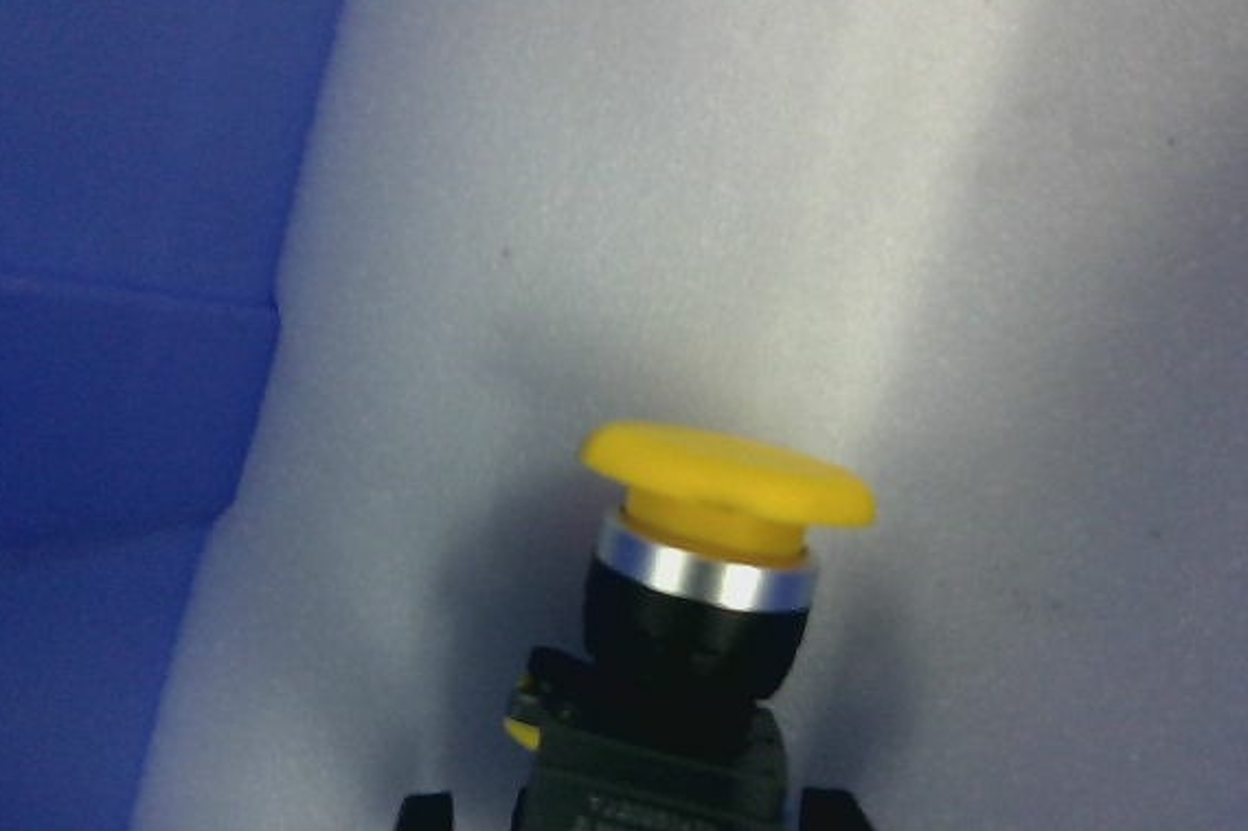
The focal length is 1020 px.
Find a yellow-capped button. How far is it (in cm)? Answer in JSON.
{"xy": [713, 494], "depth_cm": 12.0}
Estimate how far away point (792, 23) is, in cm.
14.8
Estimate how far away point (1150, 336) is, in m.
0.145
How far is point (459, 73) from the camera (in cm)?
15.3
